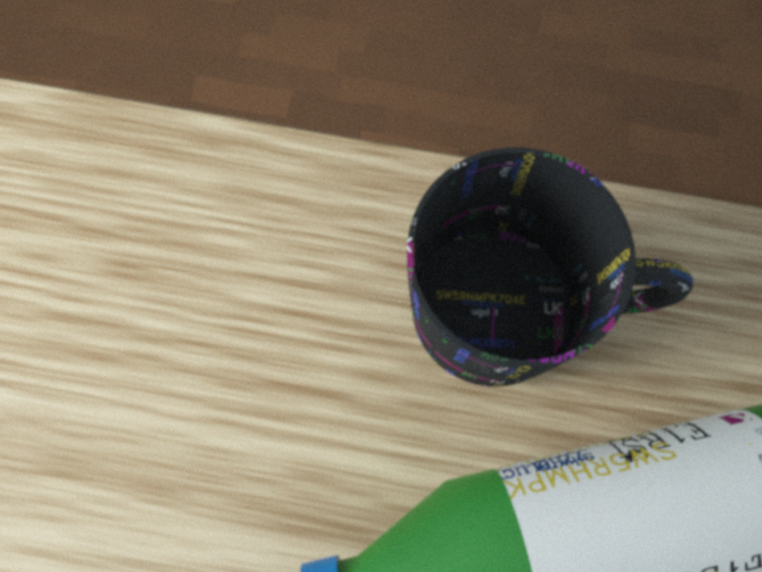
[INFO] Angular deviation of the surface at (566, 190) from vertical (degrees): 2
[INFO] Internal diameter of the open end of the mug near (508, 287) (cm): 7
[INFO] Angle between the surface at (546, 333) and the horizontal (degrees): 0
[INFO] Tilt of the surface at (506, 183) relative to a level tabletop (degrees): 88
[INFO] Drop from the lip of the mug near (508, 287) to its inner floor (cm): 7
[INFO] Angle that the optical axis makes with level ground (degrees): 75
